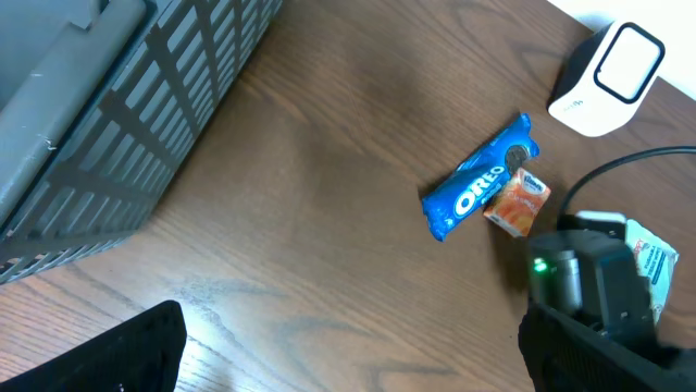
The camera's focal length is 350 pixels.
open gripper how much for the blue packet?
2.1 inches
